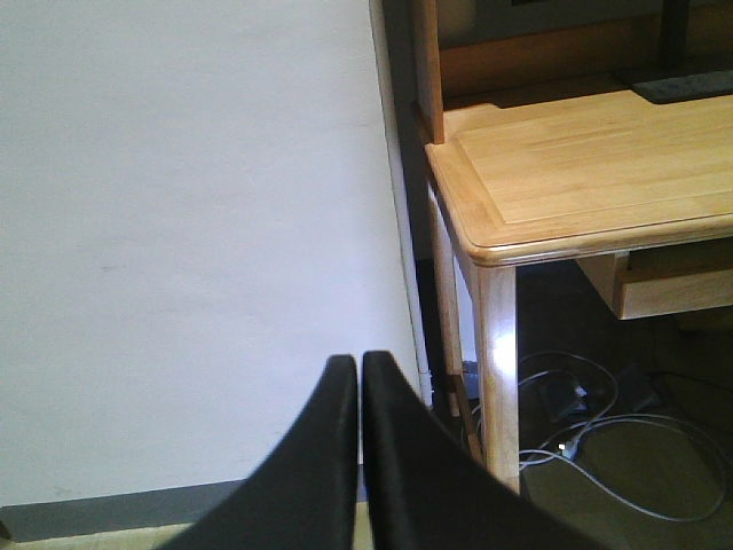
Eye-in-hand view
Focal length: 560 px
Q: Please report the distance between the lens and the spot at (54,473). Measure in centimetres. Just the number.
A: 112.2
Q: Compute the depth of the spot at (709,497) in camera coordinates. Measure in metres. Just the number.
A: 1.092
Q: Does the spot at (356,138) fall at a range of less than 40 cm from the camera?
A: no
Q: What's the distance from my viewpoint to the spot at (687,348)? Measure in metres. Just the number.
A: 1.422
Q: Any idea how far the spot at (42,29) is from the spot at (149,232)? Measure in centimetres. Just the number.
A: 29.7
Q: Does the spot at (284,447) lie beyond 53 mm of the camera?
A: yes
